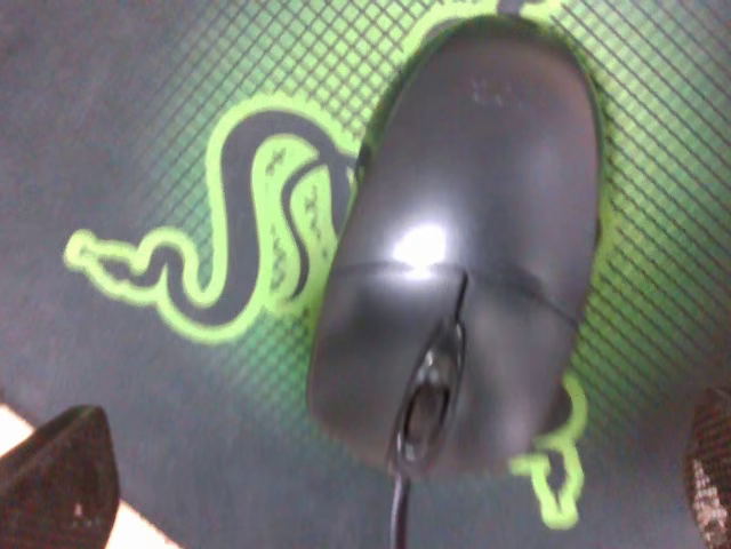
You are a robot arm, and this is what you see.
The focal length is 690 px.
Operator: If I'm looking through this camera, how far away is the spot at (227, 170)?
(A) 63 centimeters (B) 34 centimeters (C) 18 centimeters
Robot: C
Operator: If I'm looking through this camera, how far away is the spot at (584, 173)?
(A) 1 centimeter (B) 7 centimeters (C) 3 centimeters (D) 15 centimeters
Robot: D
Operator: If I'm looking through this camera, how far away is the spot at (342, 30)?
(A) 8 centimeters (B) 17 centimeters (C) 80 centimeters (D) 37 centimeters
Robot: B
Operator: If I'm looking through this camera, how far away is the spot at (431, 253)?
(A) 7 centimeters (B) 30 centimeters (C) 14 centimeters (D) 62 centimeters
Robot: C
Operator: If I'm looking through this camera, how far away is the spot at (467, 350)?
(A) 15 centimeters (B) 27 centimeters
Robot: A
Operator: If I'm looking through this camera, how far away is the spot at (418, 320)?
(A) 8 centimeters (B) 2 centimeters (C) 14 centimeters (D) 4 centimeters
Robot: C
